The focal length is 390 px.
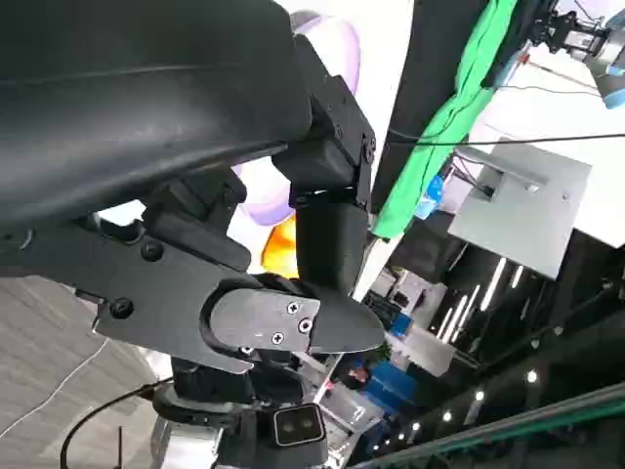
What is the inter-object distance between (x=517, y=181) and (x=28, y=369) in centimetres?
145.4

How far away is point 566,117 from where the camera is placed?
4.283ft

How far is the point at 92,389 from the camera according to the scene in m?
1.377

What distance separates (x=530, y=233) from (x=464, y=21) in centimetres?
57.0

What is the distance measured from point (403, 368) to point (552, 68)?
394.0cm

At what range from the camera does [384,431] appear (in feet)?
15.846

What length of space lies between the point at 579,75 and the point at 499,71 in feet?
2.019

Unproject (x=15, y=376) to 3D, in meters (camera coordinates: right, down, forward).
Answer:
(-0.843, 0.394, 1.059)

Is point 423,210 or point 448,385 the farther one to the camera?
point 448,385

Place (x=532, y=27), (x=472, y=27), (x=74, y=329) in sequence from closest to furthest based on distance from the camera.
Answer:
(x=472, y=27), (x=532, y=27), (x=74, y=329)

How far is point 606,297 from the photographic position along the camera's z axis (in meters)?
2.710

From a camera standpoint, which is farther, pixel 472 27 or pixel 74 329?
pixel 74 329

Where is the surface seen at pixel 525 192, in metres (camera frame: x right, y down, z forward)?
(0.537, -0.112, 0.986)

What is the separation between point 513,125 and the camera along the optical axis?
1411 mm

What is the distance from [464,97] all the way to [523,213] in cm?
41.6

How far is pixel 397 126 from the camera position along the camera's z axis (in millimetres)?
752

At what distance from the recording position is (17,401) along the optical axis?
110.5 centimetres

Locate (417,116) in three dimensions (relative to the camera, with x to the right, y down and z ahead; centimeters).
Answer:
(18.7, -22.4, 71.9)

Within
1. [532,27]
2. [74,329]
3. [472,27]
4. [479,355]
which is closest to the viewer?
[472,27]

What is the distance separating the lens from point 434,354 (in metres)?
4.346

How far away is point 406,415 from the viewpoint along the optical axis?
14.848ft

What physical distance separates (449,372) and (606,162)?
351.0 cm

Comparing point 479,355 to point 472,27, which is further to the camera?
point 479,355
